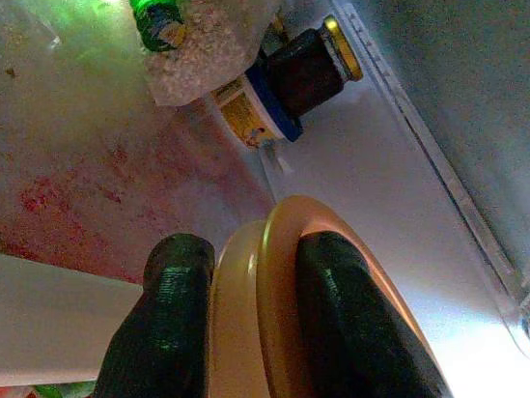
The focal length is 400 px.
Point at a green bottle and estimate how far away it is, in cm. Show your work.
Position in the image: (157, 14)
Edges: (137, 27), (180, 14)
Span in pixels = √((180 - 137)² + (27 - 14)²) = 45 px
Real span ≈ 2.7 cm
Depth = focal length · real span / span in pixels = 400 · 2.7 / 45 = 24.0 cm
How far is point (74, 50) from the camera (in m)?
0.21
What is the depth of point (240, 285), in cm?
8.5
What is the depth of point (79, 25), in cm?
22.1
